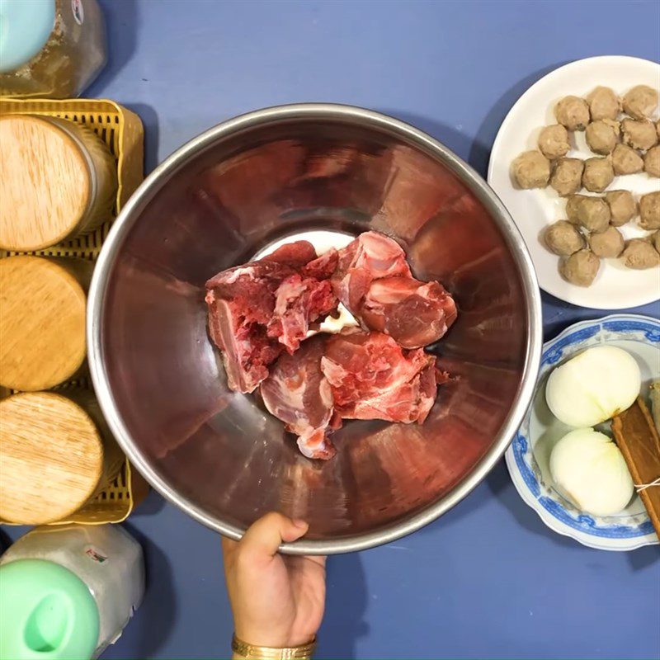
camera to the stainless steel bowl at (259, 213) distance pls
(in millimetres) Leave out the unit. -> 823
camera to the point at (33, 280) distance pls
(in millimetres) Leave out the unit. -> 771
camera to the peeled onion at (593, 386) distance pls
(in millimetres) Leave out the unit. -> 801
camera to the point at (152, 374) distance pls
(in millimetres) Leave out the unit. -> 772
